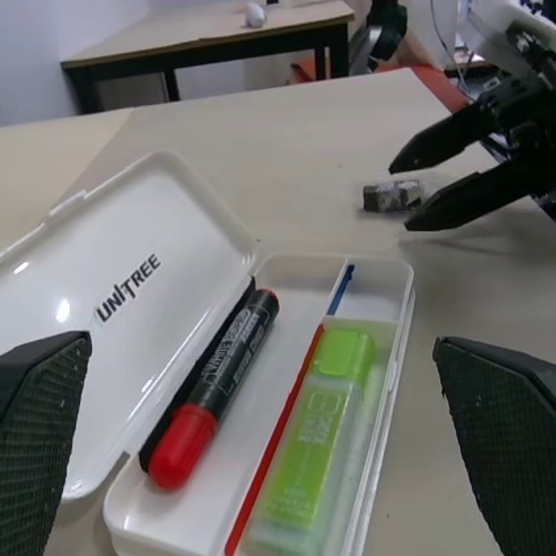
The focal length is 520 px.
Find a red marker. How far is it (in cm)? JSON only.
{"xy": [193, 427], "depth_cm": 21.1}
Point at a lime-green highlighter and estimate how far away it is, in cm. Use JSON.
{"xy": [287, 531], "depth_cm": 16.8}
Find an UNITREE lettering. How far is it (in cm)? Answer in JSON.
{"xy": [126, 289], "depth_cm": 24.3}
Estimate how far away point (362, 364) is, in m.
0.231
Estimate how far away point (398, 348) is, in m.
0.246
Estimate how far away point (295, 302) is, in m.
0.296
